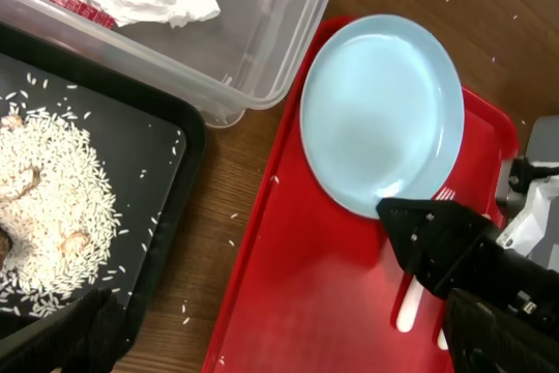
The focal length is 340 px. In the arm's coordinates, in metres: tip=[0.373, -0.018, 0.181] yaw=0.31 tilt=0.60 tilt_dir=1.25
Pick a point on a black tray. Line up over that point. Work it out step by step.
Black tray: pixel (158, 135)
Spot straight below the gripper: (195, 231)
Gap right in the picture ~ -0.029 m
Gap up in the picture ~ 0.077 m
Picture right, in the arm's axes = (cos(yaw), sin(yaw)) = (cos(0.31), sin(0.31)) = (0.952, 0.305)
Picture up, in the arm's axes = (-sin(yaw), cos(yaw)) = (-0.305, 0.952)
Move = gap right * picture right + gap up * picture up = -0.029 * (0.952, 0.305) + 0.077 * (-0.305, 0.952) = (-0.051, 0.064) m
Target = tip + move = (0.373, -0.018) + (-0.051, 0.064) = (0.322, 0.046) m
Distance to move = sqrt((-0.051)**2 + 0.064**2) = 0.082 m
Lined up to begin with (within 0.02 m)? 0.082 >= 0.02, so no
